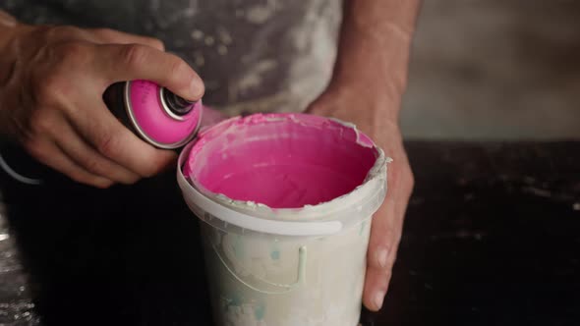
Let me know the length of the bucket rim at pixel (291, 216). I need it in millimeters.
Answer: Around 128 millimeters
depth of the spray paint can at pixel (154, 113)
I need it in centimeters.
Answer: Around 60.1 centimeters
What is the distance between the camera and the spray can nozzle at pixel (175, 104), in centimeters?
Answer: Around 60.6 centimeters
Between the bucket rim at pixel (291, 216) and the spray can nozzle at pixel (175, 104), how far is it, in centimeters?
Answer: Around 14.0 centimeters
